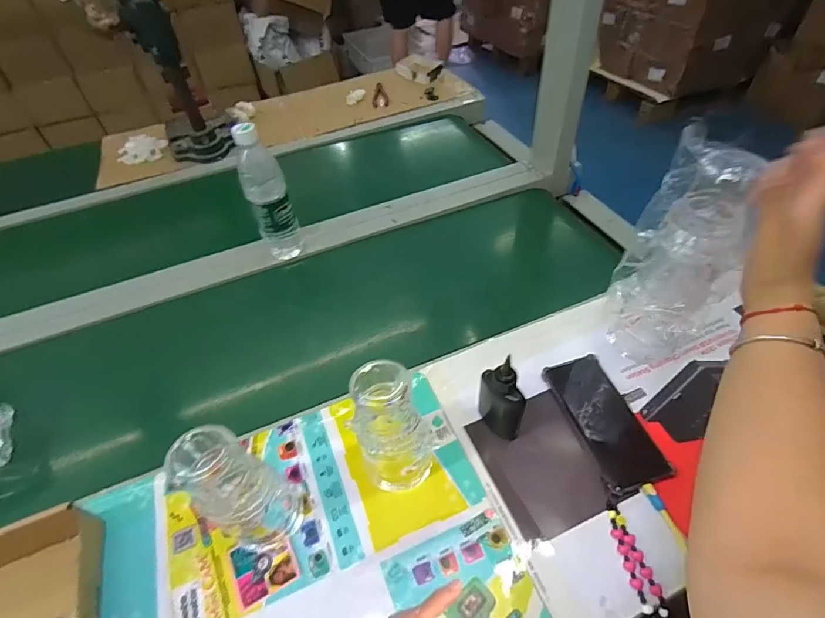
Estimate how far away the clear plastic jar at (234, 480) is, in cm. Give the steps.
Edge pixels: (175, 441), (290, 535)
Actual size ≈ 14.0 cm
Size in pixels = √((290 − 175)² + (535 − 441)²) = 149 px
Focal length ≈ 430 px
Depth = focal length × actual size / size in pixels = 430 × 14.0 / 149 = 40.4 cm
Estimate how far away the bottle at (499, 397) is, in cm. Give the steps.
Edge pixels: (487, 369), (511, 440)
Actual size ≈ 8.3 cm
Size in pixels = √((511 − 487)² + (440 − 369)²) = 75 px
Depth = focal length × actual size / size in pixels = 430 × 8.3 / 75 = 47.6 cm
